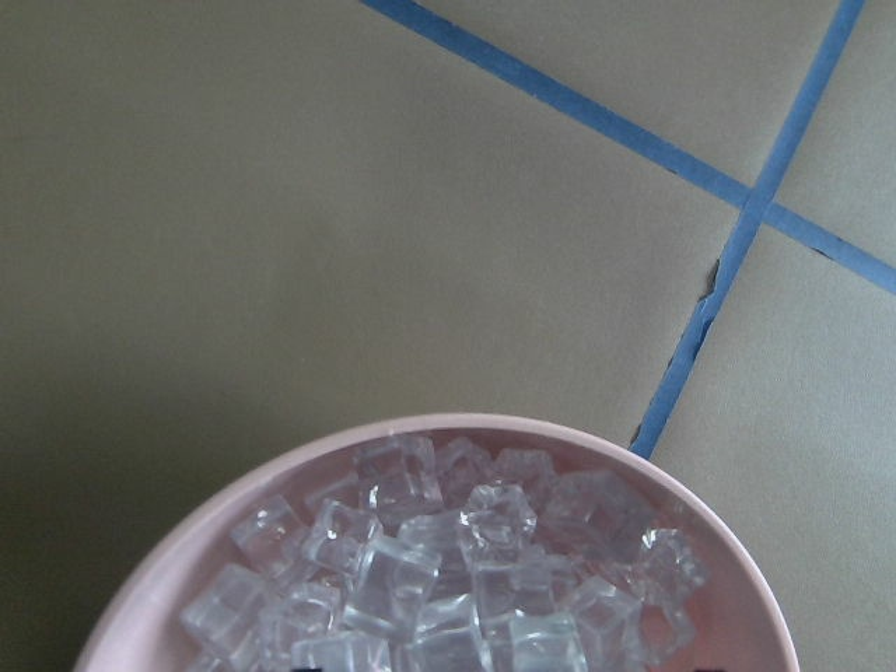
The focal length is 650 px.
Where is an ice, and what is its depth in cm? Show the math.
Pixel: (399, 573)
Edge pixels: (376, 634), (407, 545)
Size in pixels = sqrt((407 - 376)^2 + (634 - 545)^2) = 94 px
Actual size: about 2.9 cm
Distance from the camera = focal length * actual size / size in pixels = 650 * 2.9 / 94 = 20.1 cm
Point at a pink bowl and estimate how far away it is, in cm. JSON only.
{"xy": [137, 636], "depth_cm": 18.3}
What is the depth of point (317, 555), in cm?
19.7
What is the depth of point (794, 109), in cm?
27.8
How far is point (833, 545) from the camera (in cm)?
29.2
